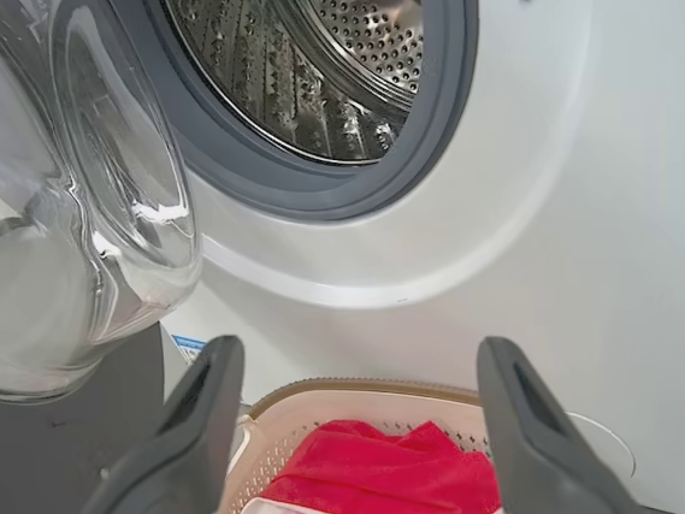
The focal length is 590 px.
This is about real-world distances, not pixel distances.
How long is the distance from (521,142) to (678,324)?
150 mm

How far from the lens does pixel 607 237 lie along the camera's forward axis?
0.355 metres

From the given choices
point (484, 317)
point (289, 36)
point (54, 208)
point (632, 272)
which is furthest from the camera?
point (289, 36)

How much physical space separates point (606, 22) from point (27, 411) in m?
0.335

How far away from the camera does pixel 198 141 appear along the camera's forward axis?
522 mm

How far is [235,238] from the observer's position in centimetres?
56.9

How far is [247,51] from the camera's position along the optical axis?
2.146 ft

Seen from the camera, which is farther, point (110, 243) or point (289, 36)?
point (289, 36)

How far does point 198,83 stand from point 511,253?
0.330 m

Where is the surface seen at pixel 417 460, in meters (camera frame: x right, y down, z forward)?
(0.062, 0.170, 0.492)

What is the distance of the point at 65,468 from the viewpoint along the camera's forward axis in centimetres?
30.0

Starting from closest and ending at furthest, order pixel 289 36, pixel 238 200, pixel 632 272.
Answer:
pixel 632 272 → pixel 238 200 → pixel 289 36

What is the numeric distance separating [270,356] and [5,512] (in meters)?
0.400

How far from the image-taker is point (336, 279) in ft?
1.746

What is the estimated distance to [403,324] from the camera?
1.635 feet

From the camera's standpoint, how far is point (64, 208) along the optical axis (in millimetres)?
292

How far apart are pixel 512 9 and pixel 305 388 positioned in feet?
1.284

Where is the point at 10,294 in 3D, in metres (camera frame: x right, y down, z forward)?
(-0.149, 0.017, 0.263)

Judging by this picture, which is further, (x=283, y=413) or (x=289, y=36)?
(x=289, y=36)

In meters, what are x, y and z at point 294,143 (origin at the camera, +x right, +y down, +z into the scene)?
(-0.047, -0.110, 0.575)

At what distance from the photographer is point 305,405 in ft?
1.909

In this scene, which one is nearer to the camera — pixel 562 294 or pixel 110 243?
pixel 110 243

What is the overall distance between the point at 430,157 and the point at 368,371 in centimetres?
24.5
